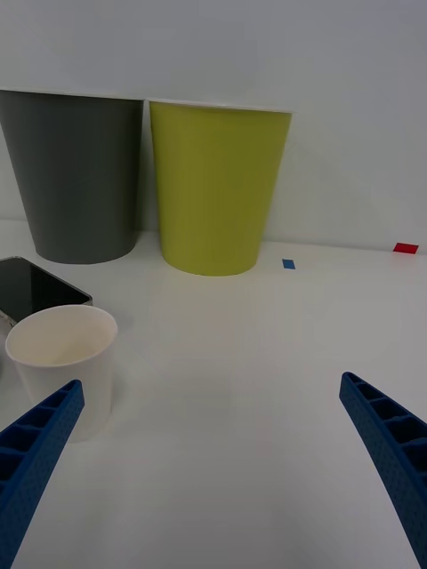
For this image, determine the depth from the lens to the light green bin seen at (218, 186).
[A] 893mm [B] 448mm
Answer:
B
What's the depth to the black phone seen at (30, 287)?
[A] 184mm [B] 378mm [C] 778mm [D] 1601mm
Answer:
B
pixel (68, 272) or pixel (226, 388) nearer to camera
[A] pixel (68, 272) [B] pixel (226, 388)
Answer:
B
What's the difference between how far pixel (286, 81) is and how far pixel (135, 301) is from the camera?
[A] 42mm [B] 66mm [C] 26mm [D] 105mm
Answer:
D
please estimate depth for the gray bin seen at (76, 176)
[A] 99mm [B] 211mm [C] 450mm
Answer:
C
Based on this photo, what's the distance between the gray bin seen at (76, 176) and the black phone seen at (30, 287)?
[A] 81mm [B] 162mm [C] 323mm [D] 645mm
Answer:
B
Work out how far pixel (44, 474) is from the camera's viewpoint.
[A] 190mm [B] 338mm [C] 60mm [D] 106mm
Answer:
D
